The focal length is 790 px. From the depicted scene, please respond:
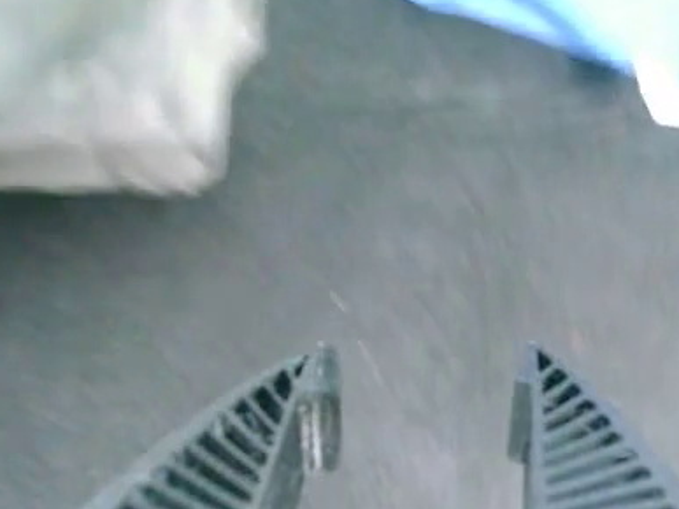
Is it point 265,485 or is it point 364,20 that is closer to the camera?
point 265,485

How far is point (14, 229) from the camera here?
219 mm

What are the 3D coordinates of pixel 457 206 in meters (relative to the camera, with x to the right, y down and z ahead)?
(0.035, -0.014, 0.234)

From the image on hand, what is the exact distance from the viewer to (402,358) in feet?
0.750

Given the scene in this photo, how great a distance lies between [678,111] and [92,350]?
18.8cm

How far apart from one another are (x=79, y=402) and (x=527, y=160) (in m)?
0.145

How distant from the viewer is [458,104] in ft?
0.774

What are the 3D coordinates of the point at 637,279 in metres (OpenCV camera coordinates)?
(0.091, 0.008, 0.240)

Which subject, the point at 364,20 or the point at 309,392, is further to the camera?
the point at 364,20

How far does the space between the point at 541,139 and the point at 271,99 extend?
8.2 centimetres

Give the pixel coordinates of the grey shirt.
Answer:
(13, 2)

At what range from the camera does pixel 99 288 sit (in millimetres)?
220

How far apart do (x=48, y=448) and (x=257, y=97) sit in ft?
0.364

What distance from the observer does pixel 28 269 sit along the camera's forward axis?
0.218 m

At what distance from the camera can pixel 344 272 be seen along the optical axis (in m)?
0.228

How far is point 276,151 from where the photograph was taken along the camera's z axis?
8.96 inches

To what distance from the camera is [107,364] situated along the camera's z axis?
0.218m
